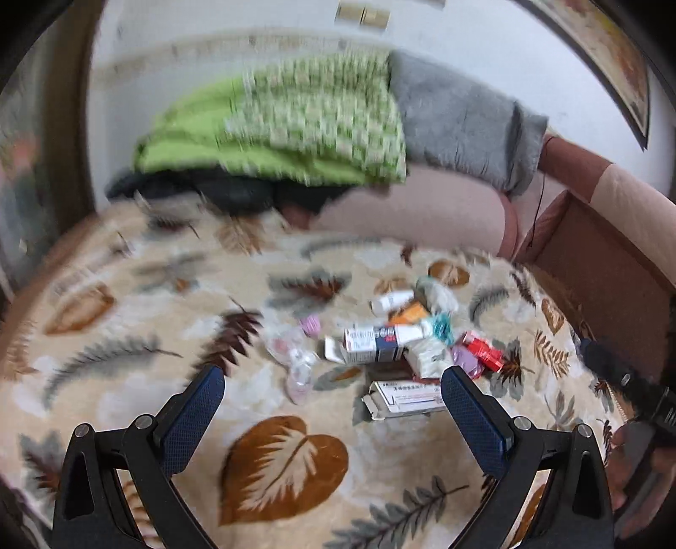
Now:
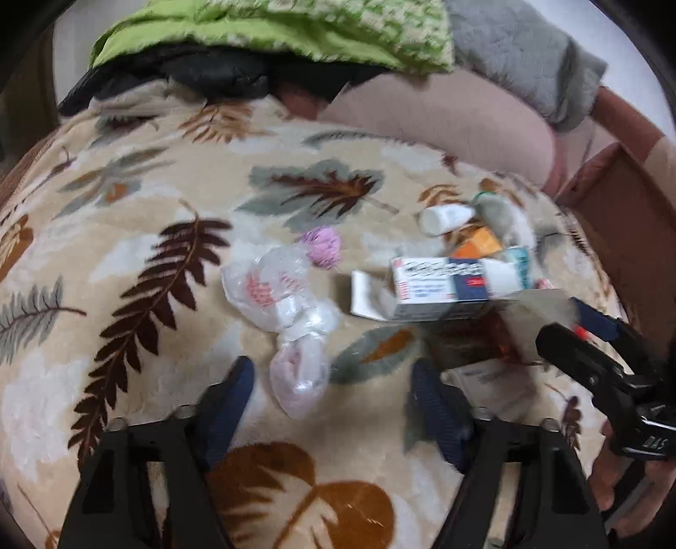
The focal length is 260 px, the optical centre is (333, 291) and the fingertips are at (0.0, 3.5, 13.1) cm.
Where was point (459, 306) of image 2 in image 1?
[381, 352]
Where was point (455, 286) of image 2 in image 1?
[376, 341]
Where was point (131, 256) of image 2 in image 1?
[207, 328]
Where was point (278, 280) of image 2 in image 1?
[289, 340]
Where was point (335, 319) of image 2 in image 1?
[316, 360]
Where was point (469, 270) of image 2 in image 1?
[388, 332]
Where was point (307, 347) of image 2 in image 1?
[302, 369]
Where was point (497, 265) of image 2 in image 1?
[410, 329]
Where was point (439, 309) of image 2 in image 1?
[371, 354]
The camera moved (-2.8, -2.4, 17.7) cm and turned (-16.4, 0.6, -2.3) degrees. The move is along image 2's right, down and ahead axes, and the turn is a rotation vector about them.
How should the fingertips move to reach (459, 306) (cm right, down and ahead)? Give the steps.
Same point in image 1: (381, 352)
Lens distortion: too large to triangulate
Depth ~ 16.2 cm
Right of the camera ~ 8.5 cm
Down from the camera ~ 1.0 cm
Offset = (right, down, depth) - fingertips = (8.5, 1.0, 16.2) - (0.0, 3.5, 13.1) = (8.5, -2.5, 3.1) cm
Would closing now pinch that exact spot? no
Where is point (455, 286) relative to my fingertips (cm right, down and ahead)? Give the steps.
Same point in image 1: (376, 341)
Lens distortion: too large to triangulate
Depth ~ 16.2 cm
Right of the camera ~ 8.3 cm
Down from the camera ~ -0.3 cm
Offset = (right, down, depth) - fingertips = (8.3, -0.3, 16.2) - (0.0, 3.5, 13.1) = (8.3, -3.8, 3.1) cm
Would closing now pinch that exact spot? no
